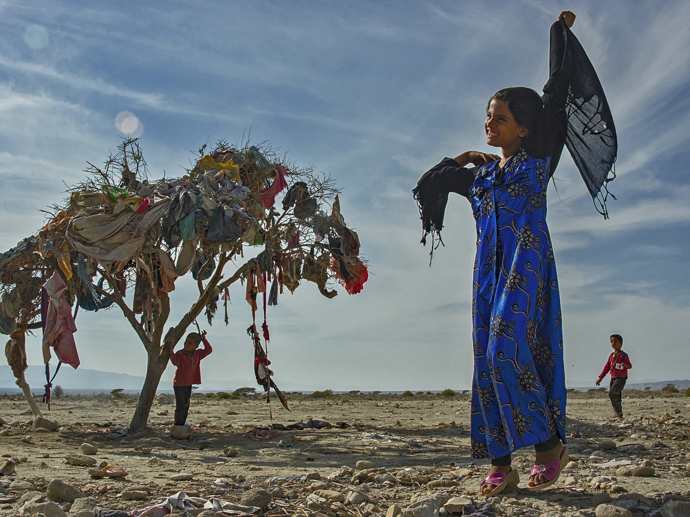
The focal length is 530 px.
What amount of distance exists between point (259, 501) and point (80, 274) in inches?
237

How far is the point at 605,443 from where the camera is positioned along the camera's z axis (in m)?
5.23

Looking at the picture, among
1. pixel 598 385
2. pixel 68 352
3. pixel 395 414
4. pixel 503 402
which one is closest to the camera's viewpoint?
pixel 503 402

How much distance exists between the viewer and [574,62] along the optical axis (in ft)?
10.8

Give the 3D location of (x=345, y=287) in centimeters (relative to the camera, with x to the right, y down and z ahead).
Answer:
(1, 58, 1065)

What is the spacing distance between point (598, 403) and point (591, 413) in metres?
3.72

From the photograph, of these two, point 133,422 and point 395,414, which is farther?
point 395,414

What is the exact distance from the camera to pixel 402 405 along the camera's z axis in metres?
17.5

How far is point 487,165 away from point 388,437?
243 inches

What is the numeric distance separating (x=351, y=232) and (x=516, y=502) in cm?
774

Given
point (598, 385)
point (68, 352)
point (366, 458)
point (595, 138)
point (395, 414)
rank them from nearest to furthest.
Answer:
point (595, 138), point (366, 458), point (68, 352), point (598, 385), point (395, 414)

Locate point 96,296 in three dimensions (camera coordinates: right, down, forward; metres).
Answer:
(-3.97, 0.61, 8.26)

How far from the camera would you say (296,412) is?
13.5 m

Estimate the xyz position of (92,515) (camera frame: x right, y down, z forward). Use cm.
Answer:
(-143, 145, 293)

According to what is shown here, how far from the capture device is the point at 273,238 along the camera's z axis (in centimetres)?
924

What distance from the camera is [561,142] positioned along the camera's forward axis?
332cm

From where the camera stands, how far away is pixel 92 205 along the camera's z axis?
27.4 feet

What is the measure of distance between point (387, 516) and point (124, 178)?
782 centimetres

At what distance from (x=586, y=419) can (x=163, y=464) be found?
7.57m

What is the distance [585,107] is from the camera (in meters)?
3.31

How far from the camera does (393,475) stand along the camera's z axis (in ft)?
13.1

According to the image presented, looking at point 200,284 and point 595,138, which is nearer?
point 595,138

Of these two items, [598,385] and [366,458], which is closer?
[366,458]
